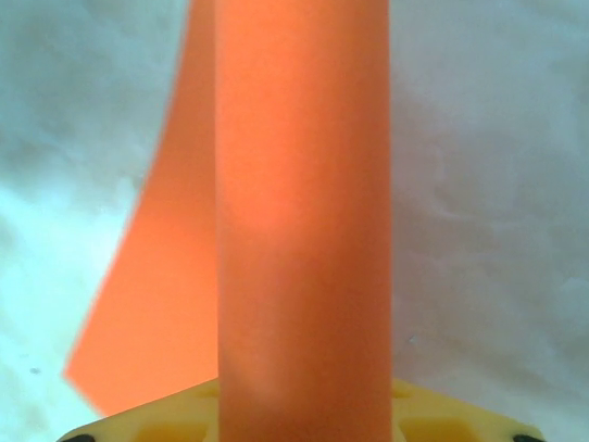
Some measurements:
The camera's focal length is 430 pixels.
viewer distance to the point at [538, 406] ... 11 centimeters
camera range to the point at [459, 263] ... 12 centimeters
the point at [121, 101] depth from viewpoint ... 17 centimeters
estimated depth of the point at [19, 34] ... 19 centimeters
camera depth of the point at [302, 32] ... 5 centimeters
